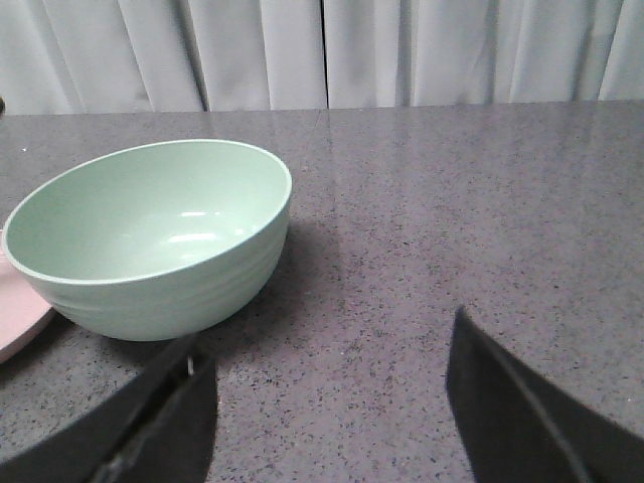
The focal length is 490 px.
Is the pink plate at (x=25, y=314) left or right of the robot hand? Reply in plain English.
left
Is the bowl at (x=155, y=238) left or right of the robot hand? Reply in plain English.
left
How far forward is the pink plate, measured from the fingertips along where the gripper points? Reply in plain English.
Around 248 mm forward.
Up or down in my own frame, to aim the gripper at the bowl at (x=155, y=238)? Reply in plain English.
Go down.
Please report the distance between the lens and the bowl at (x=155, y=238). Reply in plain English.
Roughly 449 mm from the viewpoint.
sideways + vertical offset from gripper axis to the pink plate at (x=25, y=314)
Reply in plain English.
It's 237 mm left and 131 mm down.
